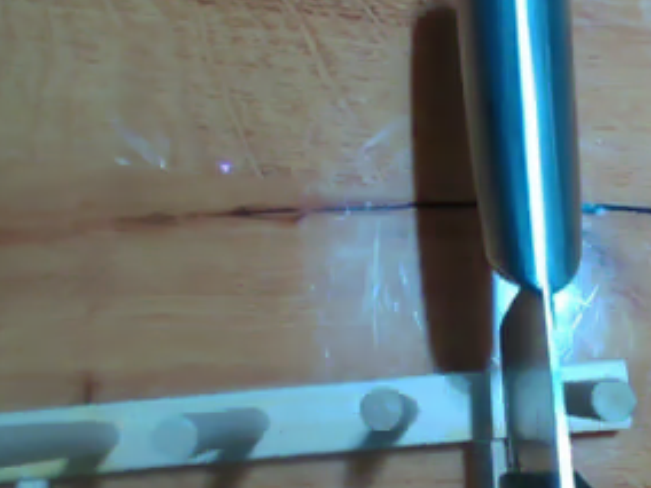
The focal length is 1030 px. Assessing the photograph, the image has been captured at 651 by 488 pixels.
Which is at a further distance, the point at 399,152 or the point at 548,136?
the point at 399,152

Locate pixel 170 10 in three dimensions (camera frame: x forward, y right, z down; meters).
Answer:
(0.332, -0.049, -0.074)

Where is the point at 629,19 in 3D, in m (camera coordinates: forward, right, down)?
(0.324, 0.096, -0.071)

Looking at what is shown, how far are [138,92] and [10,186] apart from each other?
4.9 centimetres

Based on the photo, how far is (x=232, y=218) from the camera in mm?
318

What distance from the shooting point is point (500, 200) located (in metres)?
0.22

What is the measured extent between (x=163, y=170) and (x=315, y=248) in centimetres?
5.3

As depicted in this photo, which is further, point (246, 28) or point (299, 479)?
point (246, 28)

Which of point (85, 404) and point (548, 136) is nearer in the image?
point (548, 136)

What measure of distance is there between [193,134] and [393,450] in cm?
11.4

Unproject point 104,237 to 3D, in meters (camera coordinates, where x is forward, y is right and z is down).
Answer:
(0.318, -0.067, -0.002)

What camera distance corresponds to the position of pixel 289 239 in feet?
1.04

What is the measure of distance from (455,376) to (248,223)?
0.256ft

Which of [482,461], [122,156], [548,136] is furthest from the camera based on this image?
[122,156]

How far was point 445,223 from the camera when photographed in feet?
1.03

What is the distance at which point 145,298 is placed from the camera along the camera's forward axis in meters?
0.31

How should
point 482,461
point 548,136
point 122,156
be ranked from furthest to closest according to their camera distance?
1. point 122,156
2. point 482,461
3. point 548,136

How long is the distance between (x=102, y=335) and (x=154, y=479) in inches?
1.80

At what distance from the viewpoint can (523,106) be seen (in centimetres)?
22.8

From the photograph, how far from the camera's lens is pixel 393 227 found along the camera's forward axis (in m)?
0.32

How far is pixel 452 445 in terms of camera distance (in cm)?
30.2

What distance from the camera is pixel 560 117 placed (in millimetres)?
228

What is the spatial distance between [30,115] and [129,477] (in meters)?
0.12
